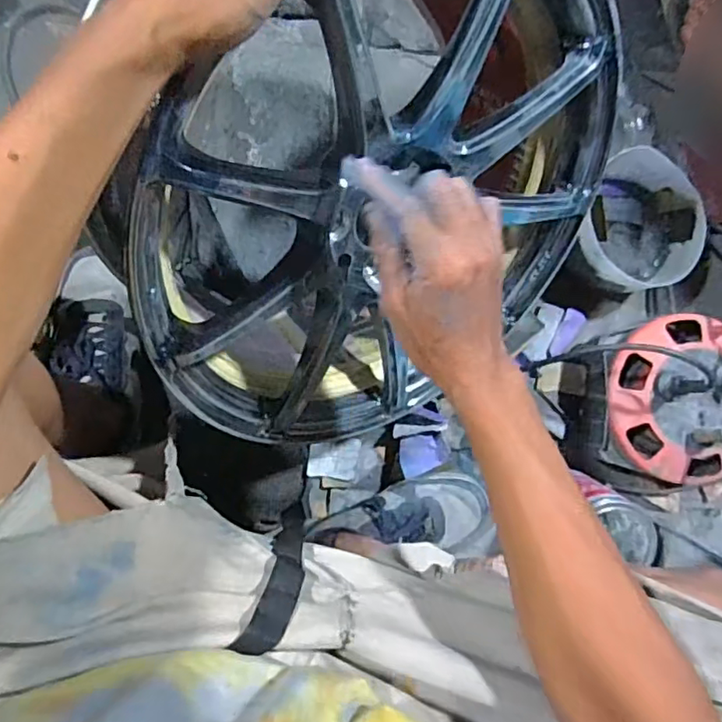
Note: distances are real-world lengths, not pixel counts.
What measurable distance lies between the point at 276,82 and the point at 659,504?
0.73 m

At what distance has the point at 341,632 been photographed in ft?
1.27

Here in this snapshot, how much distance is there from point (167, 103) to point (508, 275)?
1.338ft

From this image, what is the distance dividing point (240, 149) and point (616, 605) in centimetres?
63.5

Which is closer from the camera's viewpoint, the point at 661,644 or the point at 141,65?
the point at 141,65

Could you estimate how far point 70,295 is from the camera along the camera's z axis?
0.66 meters

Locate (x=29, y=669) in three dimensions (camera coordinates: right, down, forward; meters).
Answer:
(-0.193, 0.179, 0.331)

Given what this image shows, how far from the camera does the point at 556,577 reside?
1.164 ft

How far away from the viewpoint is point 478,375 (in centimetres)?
38.1

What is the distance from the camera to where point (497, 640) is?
43.0 centimetres

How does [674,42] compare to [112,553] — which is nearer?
[112,553]

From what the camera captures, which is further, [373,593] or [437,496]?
[437,496]

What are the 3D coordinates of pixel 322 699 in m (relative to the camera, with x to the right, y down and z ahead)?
(-0.023, 0.195, 0.340)

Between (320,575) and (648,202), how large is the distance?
619 mm

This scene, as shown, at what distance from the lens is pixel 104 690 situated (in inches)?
11.10

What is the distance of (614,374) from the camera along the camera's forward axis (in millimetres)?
719

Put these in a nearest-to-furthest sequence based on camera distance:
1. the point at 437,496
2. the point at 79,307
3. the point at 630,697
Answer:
1. the point at 630,697
2. the point at 79,307
3. the point at 437,496

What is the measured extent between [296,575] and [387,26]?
687 mm

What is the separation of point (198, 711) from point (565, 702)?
0.21 metres

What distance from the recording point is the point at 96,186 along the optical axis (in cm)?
26.2

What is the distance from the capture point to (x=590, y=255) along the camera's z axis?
710 mm

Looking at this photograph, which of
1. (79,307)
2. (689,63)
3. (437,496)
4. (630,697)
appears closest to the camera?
(630,697)

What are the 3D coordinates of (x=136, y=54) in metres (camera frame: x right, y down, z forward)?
(-0.101, -0.138, 0.255)
